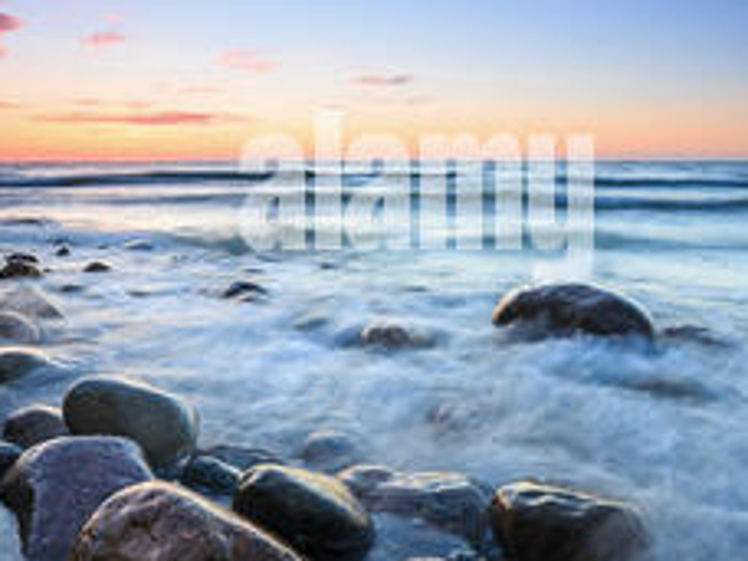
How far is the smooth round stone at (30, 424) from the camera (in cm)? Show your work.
Opposite edges: (1, 437), (62, 415)
Actual size: about 28.3 cm
Size in the image = sqrt((62 - 1)^2 + (437 - 415)^2) = 65 px
Focal length: about 720 px
Depth = focal length * actual size / size in the image = 720 * 28.3 / 65 = 313.5 cm
